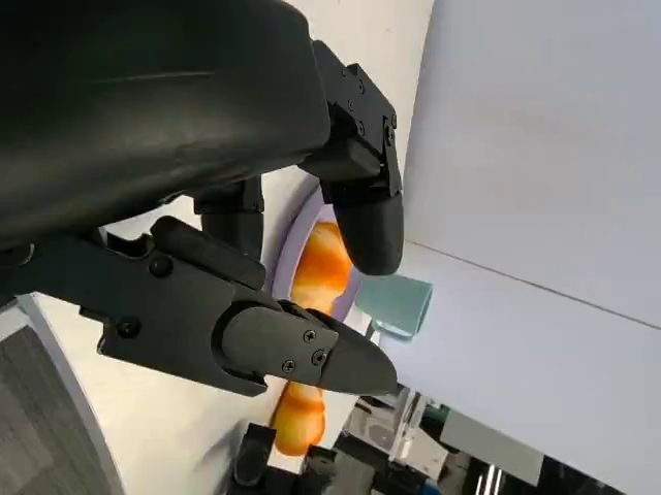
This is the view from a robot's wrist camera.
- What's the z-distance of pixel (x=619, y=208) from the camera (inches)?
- It's 21.0 inches away.
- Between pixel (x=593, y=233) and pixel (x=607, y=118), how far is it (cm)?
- My estimate is 15.9 centimetres.
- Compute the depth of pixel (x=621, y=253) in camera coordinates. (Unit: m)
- That's 0.557 metres.
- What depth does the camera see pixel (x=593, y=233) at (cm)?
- Somewhere near 56.3 centimetres.
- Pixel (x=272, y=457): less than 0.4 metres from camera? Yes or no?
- No.
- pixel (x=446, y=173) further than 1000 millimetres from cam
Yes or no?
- No.
